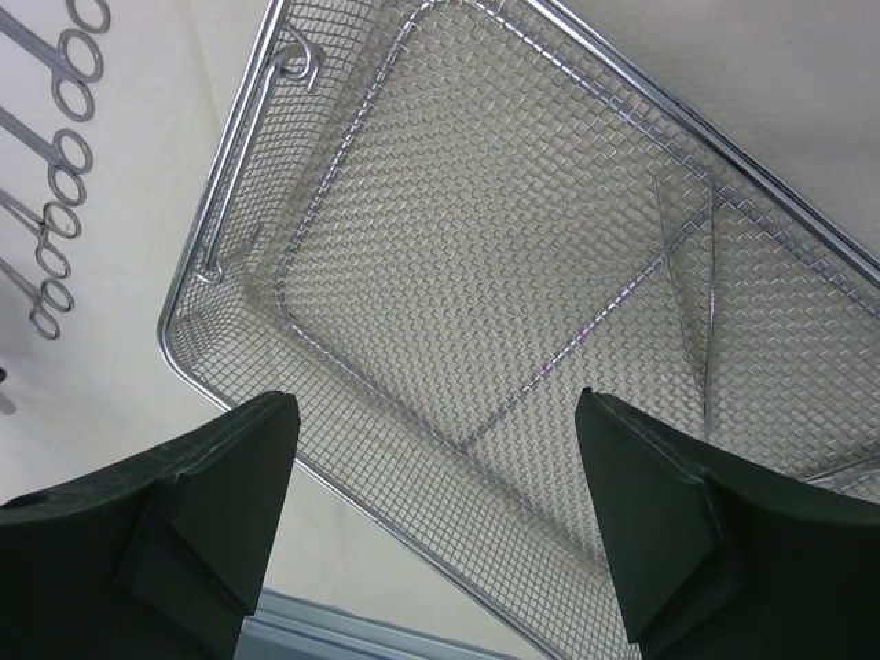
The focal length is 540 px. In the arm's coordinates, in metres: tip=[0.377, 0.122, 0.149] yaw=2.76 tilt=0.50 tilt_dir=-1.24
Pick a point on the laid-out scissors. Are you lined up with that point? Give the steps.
Laid-out scissors: pixel (57, 58)
Where the gripper would land: (527, 238)
Error right in the picture ~ -0.280 m
Error up in the picture ~ 0.076 m
Picture right, in the arm's axes = (cos(yaw), sin(yaw)) = (cos(2.76), sin(2.76)) = (-0.928, 0.372)
Picture up, in the arm's axes = (-sin(yaw), cos(yaw)) = (-0.372, -0.928)
Move = error right * picture right + error up * picture up = -0.280 * (-0.928, 0.372) + 0.076 * (-0.372, -0.928) = (0.232, -0.175) m
Target = tip + move = (0.377, 0.122) + (0.232, -0.175) = (0.609, -0.053) m
Distance to move = sqrt(0.232**2 + (-0.175)**2) = 0.291 m
Lined up (within 0.02 m)? 0.291 >= 0.02, so no
